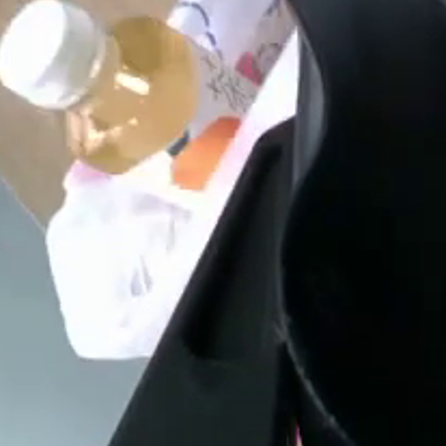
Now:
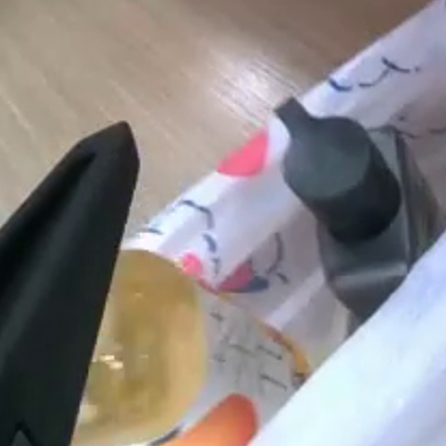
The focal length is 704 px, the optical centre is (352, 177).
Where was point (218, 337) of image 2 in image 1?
[211, 75]
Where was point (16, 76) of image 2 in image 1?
out of view
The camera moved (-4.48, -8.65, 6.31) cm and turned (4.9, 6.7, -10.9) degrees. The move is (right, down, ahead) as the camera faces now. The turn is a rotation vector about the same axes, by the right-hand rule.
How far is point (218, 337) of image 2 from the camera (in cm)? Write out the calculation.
Same point in image 1: (211, 75)
Lens distortion: small
Without the rotation = (211, 75) rotated by (-4.9, -6.7, 10.9) degrees = (142, 100)
Disparity in y = 100 - 337 = -237 px
Pixels from centre = 100 - 177 = -77 px
Depth = (focal length * move down - pixels from centre * move ahead) / disparity = (704 * (-8.65) - (-77) * 6.31) / (-237) = (-6089.6 - (-485.87)) / (-237) = -5603.73 / (-237) = 23.6 cm
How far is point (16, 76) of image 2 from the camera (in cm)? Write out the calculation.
Same point in image 1: out of view, so can't triangulate
Depth ≈ 52.6 cm
